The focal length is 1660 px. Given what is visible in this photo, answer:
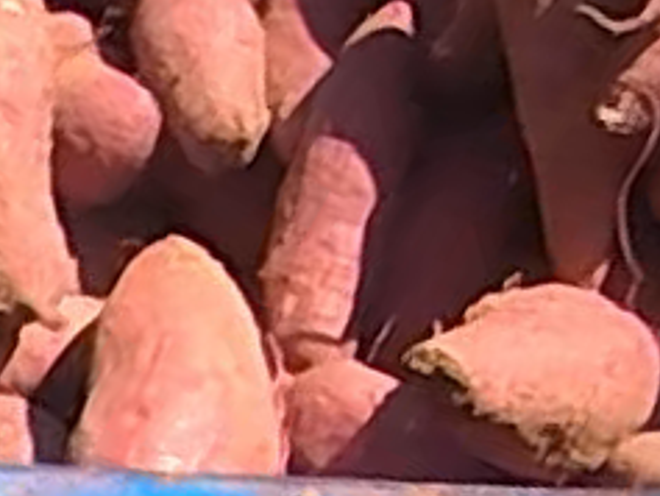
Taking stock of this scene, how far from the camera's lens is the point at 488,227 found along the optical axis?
66.8 centimetres

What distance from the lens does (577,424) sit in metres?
0.52

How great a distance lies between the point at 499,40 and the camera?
0.59 meters

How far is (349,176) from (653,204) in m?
0.11

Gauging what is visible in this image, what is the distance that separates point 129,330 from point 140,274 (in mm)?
34

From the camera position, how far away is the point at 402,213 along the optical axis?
26.96 inches

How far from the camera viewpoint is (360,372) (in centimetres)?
57.8

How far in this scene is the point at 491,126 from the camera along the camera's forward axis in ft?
2.08

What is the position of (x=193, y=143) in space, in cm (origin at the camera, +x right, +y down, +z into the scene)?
(-5.2, -4.0, 64.0)

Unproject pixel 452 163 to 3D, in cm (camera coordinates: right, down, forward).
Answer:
(4.8, -3.3, 65.6)

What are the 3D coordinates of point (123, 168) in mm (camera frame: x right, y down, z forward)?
(-79, -30, 643)

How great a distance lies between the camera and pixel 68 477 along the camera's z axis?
471mm

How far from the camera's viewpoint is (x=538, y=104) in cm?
57.6

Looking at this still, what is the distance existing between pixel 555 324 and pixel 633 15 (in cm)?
9.9

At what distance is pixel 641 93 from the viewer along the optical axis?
544 mm
